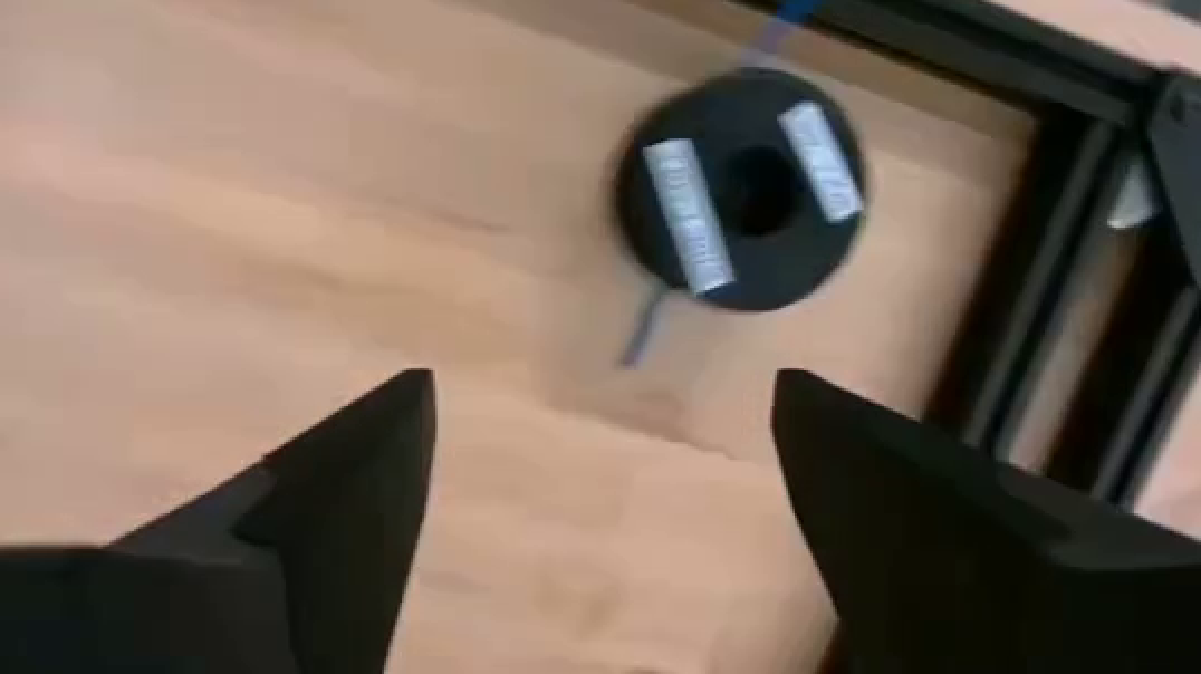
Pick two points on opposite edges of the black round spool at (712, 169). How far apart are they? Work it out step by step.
True size ≈ 6.6 cm
Edges: (684, 89), (764, 312)
Size in pixels = sqrt((764 - 684)^2 + (312 - 89)^2) = 237 px
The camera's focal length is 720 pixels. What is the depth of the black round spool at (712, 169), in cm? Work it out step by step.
Distance from the camera = focal length * true size / size in pixels = 720 * 6.6 / 237 = 20.1 cm
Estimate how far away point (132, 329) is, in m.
0.220
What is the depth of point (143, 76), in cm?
20.7
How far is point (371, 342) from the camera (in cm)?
22.9
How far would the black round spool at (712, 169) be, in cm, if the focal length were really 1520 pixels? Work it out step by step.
Distance from the camera = focal length * true size / size in pixels = 1520 * 6.6 / 237 = 42.3 cm
